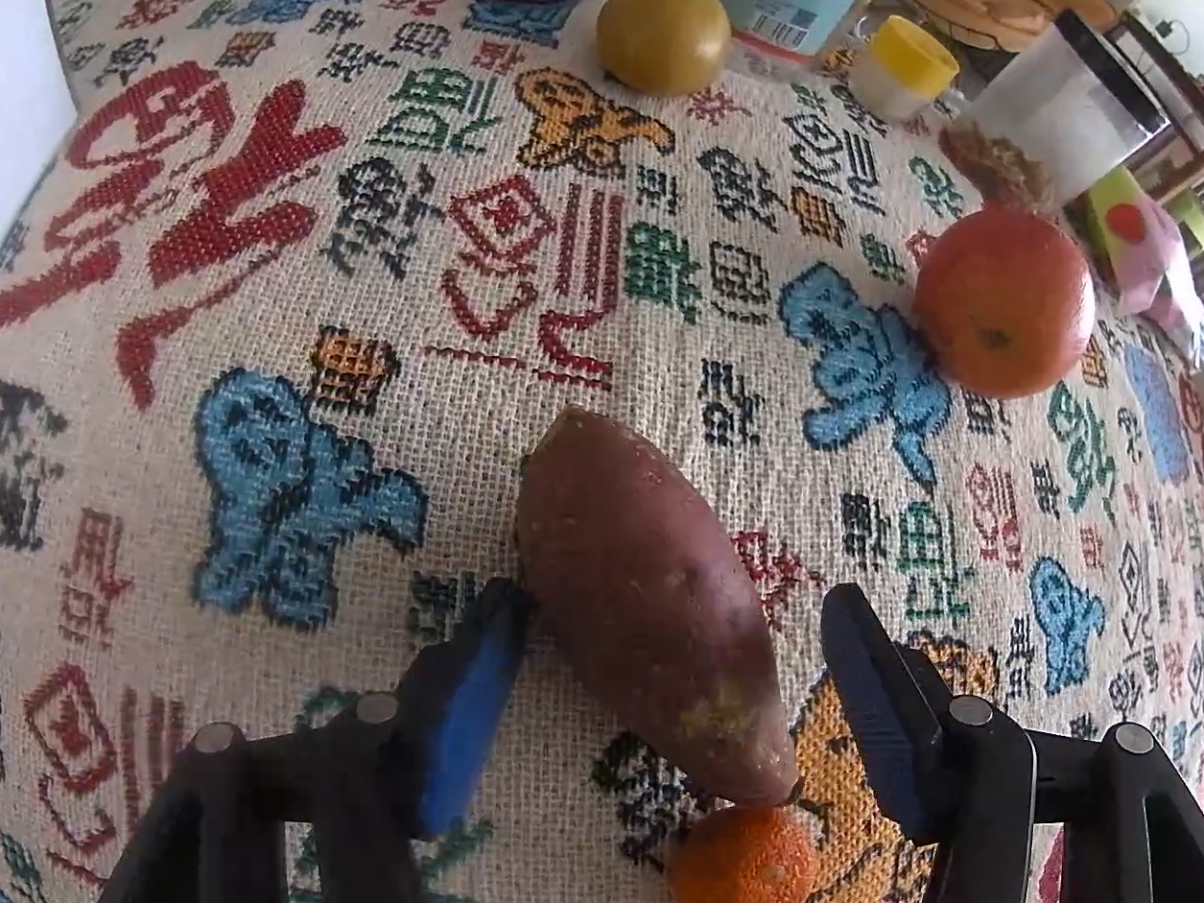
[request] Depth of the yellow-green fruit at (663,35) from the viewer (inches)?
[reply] Estimated at 6.8 in.
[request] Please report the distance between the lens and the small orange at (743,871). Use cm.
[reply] Estimated at 9.8 cm.
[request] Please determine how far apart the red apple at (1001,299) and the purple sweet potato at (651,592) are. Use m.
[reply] I get 0.145 m.
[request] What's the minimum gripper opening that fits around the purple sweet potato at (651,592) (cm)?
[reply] Around 3.9 cm, I'd say.
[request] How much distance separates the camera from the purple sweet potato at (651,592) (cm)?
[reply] Somewhere near 10.2 cm.
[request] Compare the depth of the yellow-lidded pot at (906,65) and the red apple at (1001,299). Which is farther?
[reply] The yellow-lidded pot is further away.
